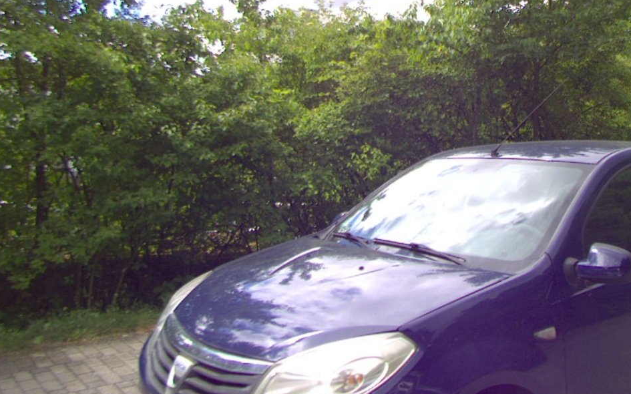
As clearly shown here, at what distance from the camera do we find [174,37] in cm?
817

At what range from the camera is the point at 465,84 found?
957cm

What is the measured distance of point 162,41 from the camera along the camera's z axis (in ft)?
25.0

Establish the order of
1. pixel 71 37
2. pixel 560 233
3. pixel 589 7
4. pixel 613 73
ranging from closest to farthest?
pixel 560 233 → pixel 71 37 → pixel 589 7 → pixel 613 73

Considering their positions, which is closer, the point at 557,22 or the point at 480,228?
the point at 480,228

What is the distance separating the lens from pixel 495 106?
1108cm

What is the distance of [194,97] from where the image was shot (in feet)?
23.9

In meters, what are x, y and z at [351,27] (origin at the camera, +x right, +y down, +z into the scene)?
(0.51, -2.26, 9.03)

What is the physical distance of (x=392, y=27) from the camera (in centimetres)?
779

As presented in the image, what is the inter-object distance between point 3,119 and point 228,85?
2266 millimetres

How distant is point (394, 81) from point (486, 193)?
4.95 m

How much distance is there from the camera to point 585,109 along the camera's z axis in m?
11.4

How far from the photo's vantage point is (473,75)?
8.93 m

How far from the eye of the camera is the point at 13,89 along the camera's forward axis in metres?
7.48

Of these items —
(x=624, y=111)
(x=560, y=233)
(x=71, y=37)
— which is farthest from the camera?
(x=624, y=111)

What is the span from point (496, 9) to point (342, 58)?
2150 mm

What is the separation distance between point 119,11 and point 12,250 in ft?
9.70

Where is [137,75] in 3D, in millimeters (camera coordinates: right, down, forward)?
(-2181, -1469, 8502)

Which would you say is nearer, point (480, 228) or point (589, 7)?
point (480, 228)

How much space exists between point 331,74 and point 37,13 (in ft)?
12.6

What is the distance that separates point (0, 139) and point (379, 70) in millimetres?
4890

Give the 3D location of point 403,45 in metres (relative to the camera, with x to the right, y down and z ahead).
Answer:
(1.35, -2.20, 9.84)

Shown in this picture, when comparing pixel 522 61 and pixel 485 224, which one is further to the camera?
pixel 522 61
